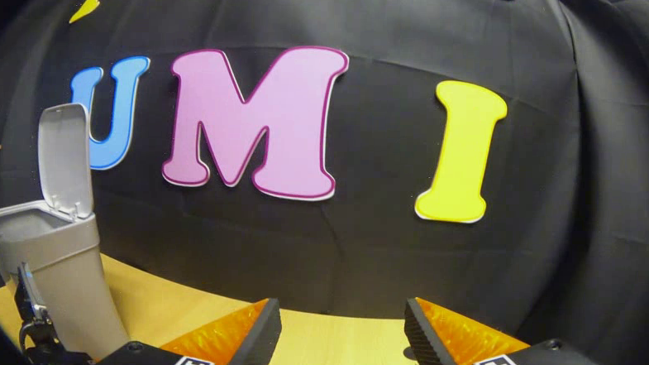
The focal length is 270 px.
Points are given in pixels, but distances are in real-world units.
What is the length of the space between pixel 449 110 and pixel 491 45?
0.226m

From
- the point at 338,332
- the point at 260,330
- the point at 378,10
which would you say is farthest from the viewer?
the point at 338,332

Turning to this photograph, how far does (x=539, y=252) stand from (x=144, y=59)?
105.4 cm

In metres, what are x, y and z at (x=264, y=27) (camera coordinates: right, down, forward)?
(-0.118, -0.335, 0.415)

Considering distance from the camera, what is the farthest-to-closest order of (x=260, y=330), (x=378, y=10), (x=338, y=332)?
1. (x=338, y=332)
2. (x=378, y=10)
3. (x=260, y=330)

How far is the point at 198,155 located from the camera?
46.1cm

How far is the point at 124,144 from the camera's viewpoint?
46.4 centimetres

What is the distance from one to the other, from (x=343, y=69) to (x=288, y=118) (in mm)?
136

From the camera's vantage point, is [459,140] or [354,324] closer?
[459,140]

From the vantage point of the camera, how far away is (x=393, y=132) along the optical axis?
1.422 ft

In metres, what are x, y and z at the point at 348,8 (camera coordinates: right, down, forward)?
(0.040, -0.383, 0.406)

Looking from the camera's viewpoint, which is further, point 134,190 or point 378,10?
point 134,190

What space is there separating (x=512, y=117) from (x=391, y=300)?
513mm

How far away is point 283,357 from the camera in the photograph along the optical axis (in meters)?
0.370

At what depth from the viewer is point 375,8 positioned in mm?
404

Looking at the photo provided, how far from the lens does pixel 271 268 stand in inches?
20.16

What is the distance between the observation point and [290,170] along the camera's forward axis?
454 mm

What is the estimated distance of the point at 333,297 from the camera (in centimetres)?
51.9

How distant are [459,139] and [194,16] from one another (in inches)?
24.59

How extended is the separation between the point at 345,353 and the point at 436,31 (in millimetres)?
722

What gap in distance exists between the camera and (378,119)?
43.1 cm

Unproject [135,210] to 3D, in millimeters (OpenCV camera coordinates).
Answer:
(-451, 69, 505)

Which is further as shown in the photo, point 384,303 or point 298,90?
point 384,303
